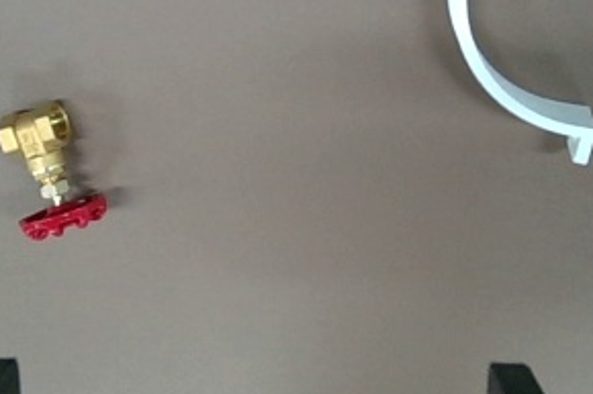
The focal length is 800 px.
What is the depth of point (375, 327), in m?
0.52
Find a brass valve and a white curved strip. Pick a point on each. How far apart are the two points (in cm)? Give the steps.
Brass valve: pixel (31, 133), depth ~ 45.3 cm
White curved strip: pixel (571, 119), depth ~ 43.3 cm
Offset across the image ~ 30.2 cm
Depth offset = 45.3 - 43.3 = 2.0 cm
Straight-line distance = sqrt(offset across the image**2 + depth offset**2) = sqrt(30.2**2 + 2.0**2) = 30.3 cm
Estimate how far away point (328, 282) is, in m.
0.51
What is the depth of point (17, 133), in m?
0.45
